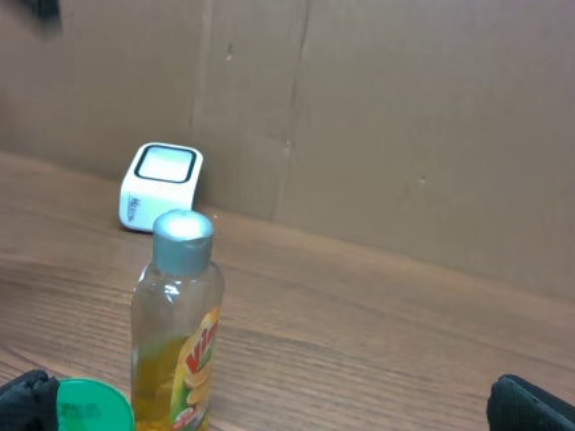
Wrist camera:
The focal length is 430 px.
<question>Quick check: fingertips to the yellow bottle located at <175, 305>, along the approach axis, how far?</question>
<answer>The fingertips would draw even with the yellow bottle located at <175, 305> after a forward move of 0.115 m.</answer>
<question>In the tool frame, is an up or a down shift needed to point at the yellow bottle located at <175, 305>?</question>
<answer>To aim directly at the yellow bottle located at <175, 305>, the end effector must shift, in its own frame, down.</answer>
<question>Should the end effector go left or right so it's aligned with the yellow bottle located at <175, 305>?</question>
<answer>To reach the yellow bottle located at <175, 305>, the hand has to go left.</answer>
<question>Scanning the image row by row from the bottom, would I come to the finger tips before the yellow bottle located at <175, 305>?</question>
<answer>Yes.</answer>
